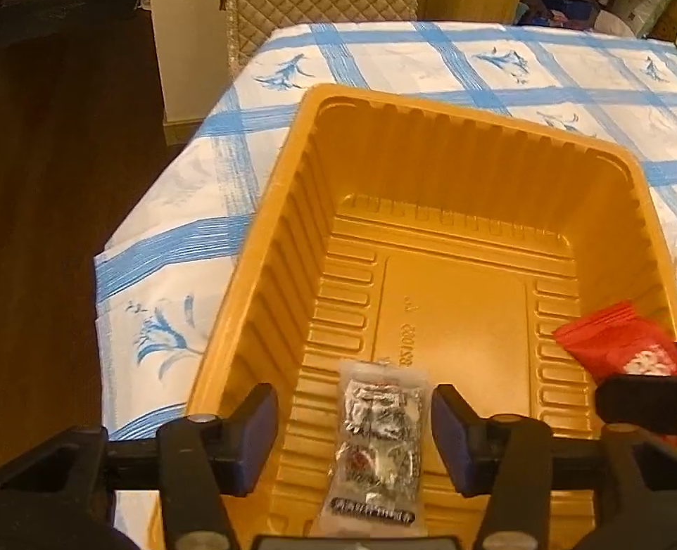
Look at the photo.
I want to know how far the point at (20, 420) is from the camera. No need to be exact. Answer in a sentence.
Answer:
The z-distance from the camera to the point at (20, 420) is 37 inches.
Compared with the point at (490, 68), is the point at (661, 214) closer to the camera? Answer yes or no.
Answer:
yes
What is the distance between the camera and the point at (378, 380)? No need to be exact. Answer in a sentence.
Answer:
The range from the camera to the point at (378, 380) is 9 inches.
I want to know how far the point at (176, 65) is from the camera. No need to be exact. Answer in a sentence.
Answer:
The z-distance from the camera to the point at (176, 65) is 50 inches.
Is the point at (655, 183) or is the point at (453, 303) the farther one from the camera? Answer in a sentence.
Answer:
Looking at the point at (655, 183) and the point at (453, 303), the one further back is the point at (655, 183).
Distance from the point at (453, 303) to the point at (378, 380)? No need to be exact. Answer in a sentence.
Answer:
In the real scene, the point at (378, 380) and the point at (453, 303) are separated by 3 inches, point to point.
